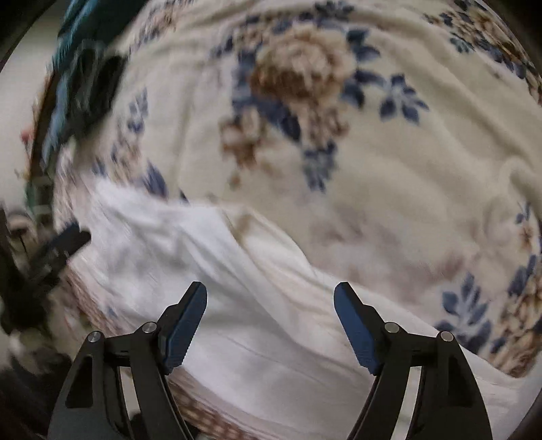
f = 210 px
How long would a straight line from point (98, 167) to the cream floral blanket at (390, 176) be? Just about 19.8 inches.
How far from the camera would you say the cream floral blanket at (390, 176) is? The depth is 5.4 inches.
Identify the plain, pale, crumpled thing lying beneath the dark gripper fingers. It is a piece of pale, unpatterned cloth.
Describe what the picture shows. A gripper's dark fingers reach over a crumpled pale cloth lying on cream fabric with a blue and brown floral pattern.
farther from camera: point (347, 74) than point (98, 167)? Nope.
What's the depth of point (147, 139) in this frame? Somewhere near 9.8 inches.
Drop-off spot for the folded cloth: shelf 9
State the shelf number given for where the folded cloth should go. The folded cloth should go on shelf 9.
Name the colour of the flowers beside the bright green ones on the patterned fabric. There are no bright green flowers; they're blue and brown.
